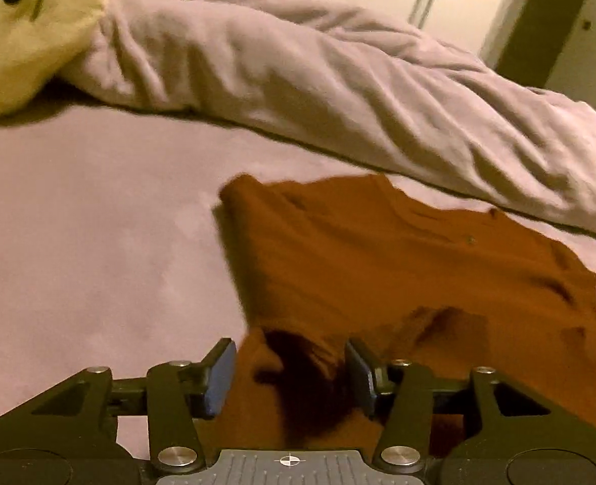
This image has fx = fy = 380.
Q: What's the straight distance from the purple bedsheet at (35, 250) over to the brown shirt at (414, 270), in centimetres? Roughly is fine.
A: about 30 centimetres
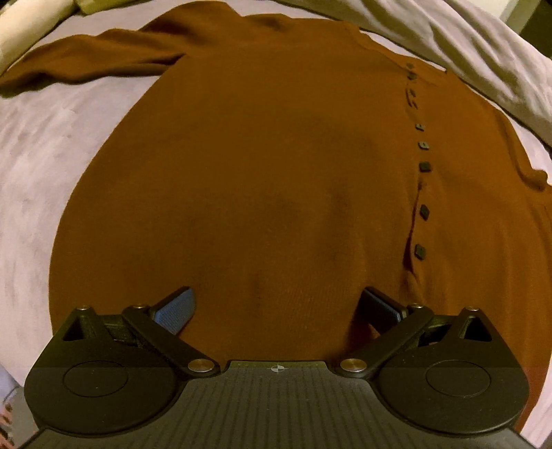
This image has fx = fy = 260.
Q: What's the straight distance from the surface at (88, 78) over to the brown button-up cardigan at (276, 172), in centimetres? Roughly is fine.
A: about 23 centimetres
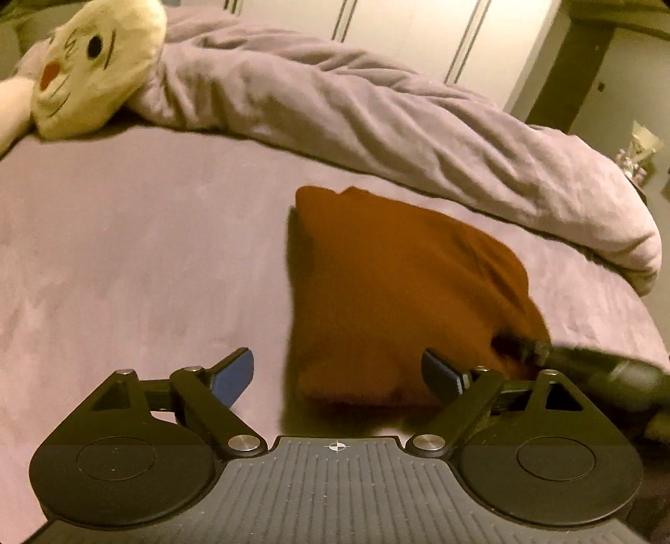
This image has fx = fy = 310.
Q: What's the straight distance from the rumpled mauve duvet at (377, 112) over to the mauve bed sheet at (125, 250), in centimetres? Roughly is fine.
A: about 39 centimetres
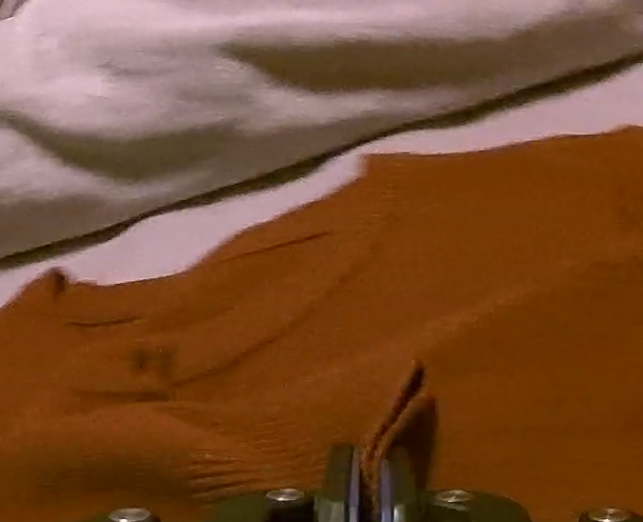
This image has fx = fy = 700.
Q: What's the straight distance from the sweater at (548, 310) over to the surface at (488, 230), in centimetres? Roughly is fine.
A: about 6 centimetres
